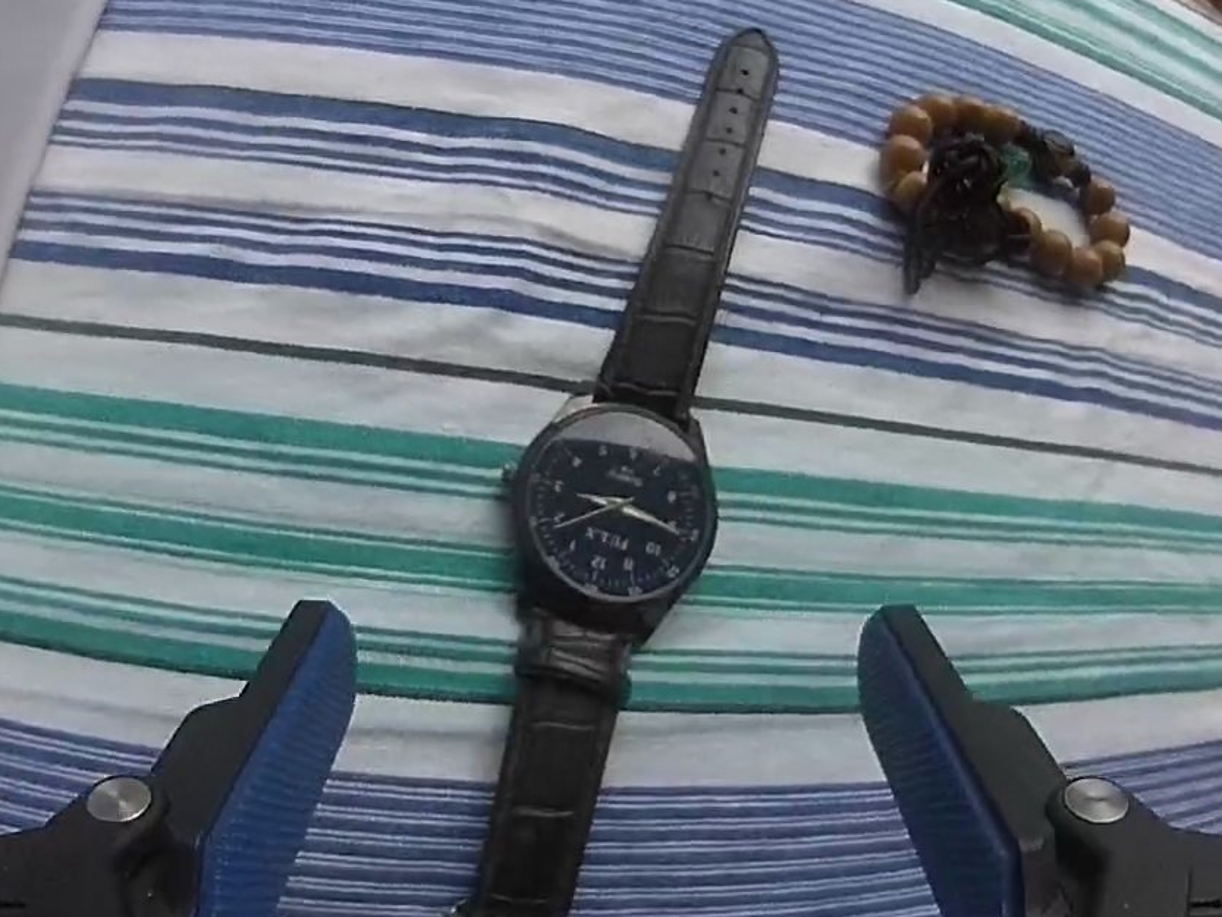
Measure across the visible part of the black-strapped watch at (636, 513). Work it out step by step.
Actual size ~ 3.9 cm
Edge pixels: (508, 494), (715, 525)
Size in the image = sqrt((715 - 508)**2 + (525 - 494)**2) = 209 px
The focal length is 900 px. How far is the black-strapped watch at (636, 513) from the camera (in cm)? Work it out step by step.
Distance = focal length * actual size / size in the image = 900 * 3.9 / 209 = 16.8 cm
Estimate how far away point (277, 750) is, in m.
0.085
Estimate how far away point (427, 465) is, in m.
0.166
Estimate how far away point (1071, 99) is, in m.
0.251
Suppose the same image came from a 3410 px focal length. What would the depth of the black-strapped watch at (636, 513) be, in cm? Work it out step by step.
Distance = focal length * actual size / size in the image = 3410 * 3.9 / 209 = 63.6 cm
